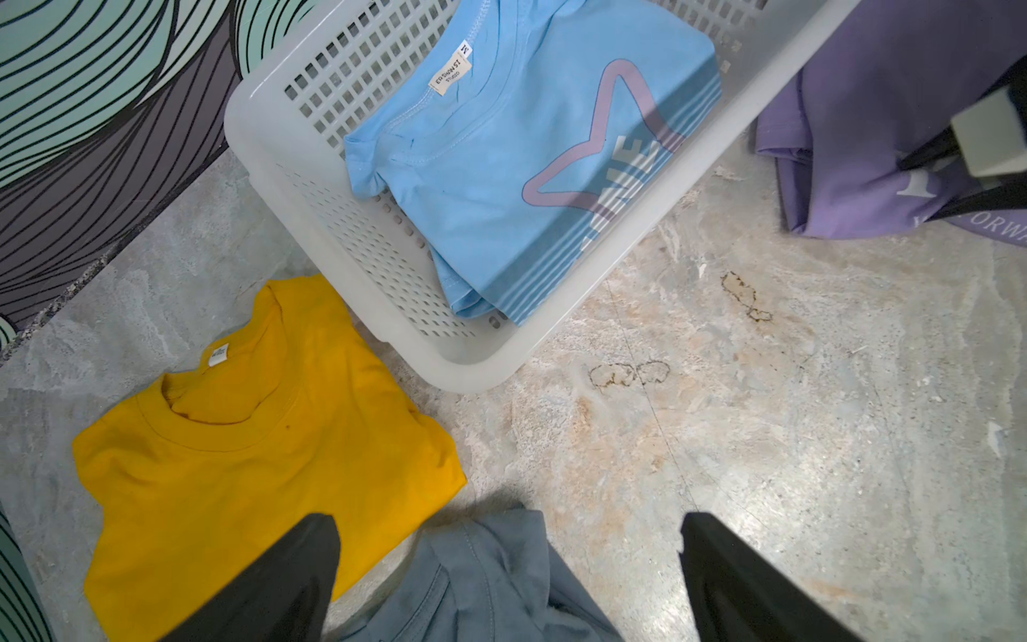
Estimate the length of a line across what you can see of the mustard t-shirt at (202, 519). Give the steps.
Real size: about 27.0 cm
Opposite edges: (93, 608), (388, 371)
Size in the image = sqrt((388 - 93)^2 + (608 - 371)^2) = 378 px
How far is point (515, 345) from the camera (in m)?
0.18
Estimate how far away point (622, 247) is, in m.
0.18
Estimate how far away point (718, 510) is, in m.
0.24
